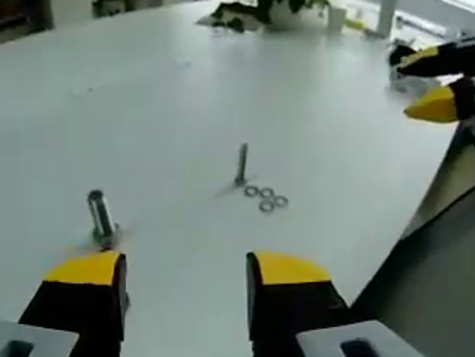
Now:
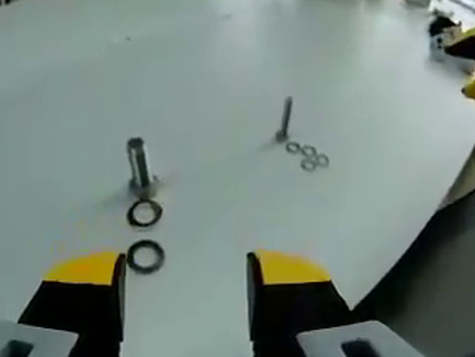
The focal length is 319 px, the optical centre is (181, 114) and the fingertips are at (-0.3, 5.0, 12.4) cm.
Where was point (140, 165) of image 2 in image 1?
[101, 216]
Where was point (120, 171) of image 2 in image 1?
[83, 222]
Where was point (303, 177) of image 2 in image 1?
[262, 219]
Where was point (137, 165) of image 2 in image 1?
[98, 216]
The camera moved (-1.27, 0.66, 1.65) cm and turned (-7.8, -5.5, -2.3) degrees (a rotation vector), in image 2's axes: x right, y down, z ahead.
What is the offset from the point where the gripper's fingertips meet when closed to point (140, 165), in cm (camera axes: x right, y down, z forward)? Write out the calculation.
Same point in image 1: (101, 216)
Lens distortion: small
Corrected for the turn = (101, 216) rotated by (7.8, 5.5, 2.3) degrees = (132, 166)
Shift in x = 132 − 140 = -8 px, too small to triangulate
Estimated depth ≈ 30.3 cm
Right of the camera ≈ -4.0 cm
Down from the camera ≈ 5.0 cm
Offset = (right, down, depth) − fingertips = (-4.0, 5.0, 30.3) − (-0.3, 5.0, 12.4) = (-3.7, 0.0, 17.9) cm
Between the fingers? no
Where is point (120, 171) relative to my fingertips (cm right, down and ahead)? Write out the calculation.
Same point in image 1: (83, 222)
Lens distortion: too large to triangulate
Estimated depth ≈ 35.4 cm
Right of the camera ≈ -6.9 cm
Down from the camera ≈ 6.5 cm
Offset = (right, down, depth) − fingertips = (-6.9, 6.5, 35.4) − (-0.3, 5.0, 12.4) = (-6.6, 1.5, 23.0) cm
Between the fingers? no
